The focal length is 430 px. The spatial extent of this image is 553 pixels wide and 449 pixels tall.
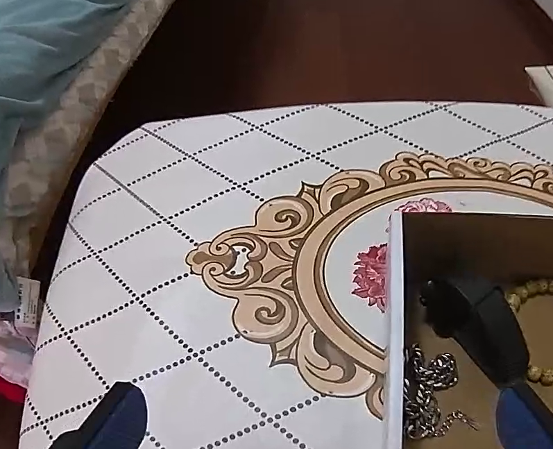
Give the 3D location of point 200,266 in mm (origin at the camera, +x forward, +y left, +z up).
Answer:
(294, 54, -28)

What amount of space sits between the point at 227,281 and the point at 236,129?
15.3 centimetres

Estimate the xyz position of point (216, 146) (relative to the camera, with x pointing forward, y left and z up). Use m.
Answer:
(0.365, 0.052, 0.068)

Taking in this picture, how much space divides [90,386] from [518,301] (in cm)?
28.4

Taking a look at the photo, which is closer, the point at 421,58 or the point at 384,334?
the point at 384,334

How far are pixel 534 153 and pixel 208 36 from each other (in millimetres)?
1353

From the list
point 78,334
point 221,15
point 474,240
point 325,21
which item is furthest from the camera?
point 221,15

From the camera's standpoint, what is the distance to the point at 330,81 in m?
1.143

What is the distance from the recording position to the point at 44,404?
0.248 m

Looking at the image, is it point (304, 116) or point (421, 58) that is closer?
point (304, 116)

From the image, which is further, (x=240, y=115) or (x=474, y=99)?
(x=474, y=99)

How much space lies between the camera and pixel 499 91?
1042mm

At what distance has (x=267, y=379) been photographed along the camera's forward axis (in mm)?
239

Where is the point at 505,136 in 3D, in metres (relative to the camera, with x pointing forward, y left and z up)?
(0.324, -0.194, 0.080)

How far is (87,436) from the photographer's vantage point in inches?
3.22

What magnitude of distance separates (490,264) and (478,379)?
6.9 cm

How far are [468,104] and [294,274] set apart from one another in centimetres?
23.1

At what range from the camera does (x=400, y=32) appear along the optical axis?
4.173 ft

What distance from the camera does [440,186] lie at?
0.992ft

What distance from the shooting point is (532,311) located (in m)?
0.230

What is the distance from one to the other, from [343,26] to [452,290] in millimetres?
1342

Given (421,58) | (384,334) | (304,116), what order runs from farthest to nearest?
1. (421,58)
2. (304,116)
3. (384,334)

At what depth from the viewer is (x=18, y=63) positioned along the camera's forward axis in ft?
1.259
